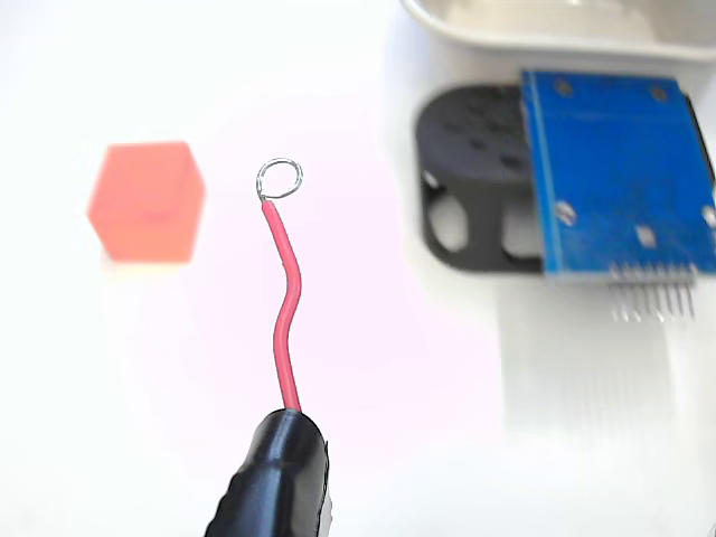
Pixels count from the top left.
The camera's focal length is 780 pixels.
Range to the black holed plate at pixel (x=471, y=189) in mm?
318 millimeters.

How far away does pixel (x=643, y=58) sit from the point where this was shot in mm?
331 millimeters.

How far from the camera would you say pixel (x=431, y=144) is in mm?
325 millimeters.

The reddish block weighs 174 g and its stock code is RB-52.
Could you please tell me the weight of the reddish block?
174 g

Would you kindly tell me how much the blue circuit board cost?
I'm afraid the photo can't tell me what the blue circuit board cost.

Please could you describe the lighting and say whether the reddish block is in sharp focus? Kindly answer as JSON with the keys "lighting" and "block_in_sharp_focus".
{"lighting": "very bright", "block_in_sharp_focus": false}

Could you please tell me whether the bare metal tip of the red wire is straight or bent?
The bare metal tip is bent round into a loop.

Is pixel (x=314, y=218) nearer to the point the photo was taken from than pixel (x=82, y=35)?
Yes.

